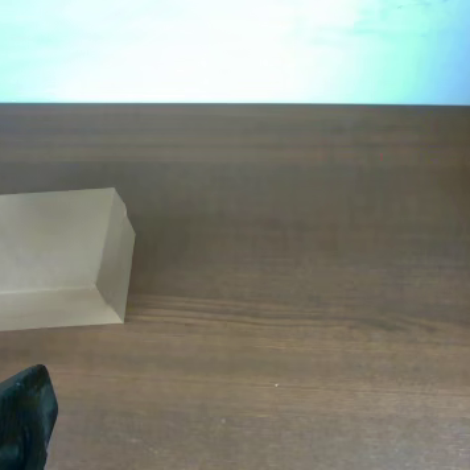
(1) How much more forward travel do the fingers need to be level with the container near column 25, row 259? (in inches)
Solution: Approximately 12.8 in
(2) How much left-right adjustment before the fingers are lined up with the container? (in inches)
Solution: 10.1 in to the left
